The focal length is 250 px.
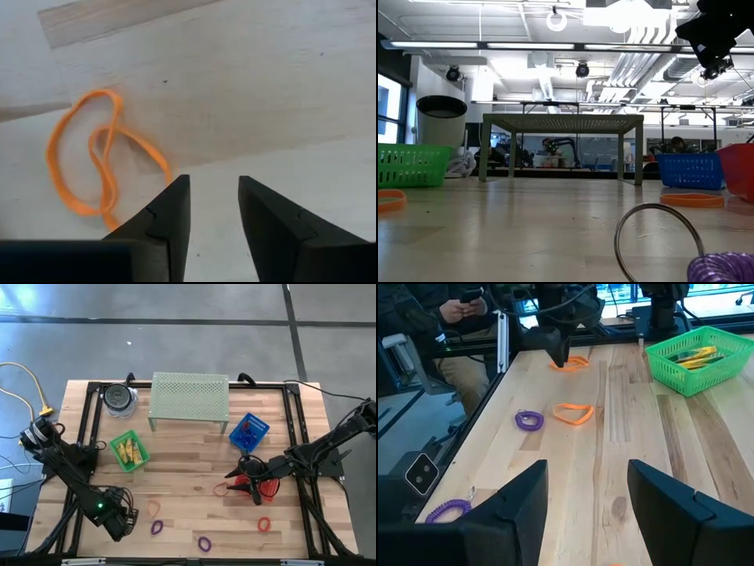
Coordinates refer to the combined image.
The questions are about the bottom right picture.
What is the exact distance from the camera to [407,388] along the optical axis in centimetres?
243.8

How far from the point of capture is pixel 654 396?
0.43 metres

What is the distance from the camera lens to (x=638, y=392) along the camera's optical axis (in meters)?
0.45

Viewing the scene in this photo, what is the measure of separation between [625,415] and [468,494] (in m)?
0.26

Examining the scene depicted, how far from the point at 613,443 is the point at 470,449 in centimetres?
22.2

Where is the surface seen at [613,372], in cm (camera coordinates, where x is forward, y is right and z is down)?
(51.4, 9.6, -10.6)

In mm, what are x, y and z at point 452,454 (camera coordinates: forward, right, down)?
(395, -176, 47)

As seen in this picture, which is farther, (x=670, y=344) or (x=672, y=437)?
(x=670, y=344)

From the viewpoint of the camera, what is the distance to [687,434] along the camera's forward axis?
357 mm

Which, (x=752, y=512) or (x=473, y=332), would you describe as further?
(x=473, y=332)

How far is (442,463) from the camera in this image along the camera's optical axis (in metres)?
0.37

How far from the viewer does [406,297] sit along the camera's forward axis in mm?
615

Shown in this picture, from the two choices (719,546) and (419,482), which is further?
(419,482)

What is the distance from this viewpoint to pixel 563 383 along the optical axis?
0.51m

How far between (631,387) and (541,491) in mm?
409

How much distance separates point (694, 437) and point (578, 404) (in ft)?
0.63

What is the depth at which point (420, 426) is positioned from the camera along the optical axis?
6.262 feet

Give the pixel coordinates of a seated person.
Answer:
[463,316]
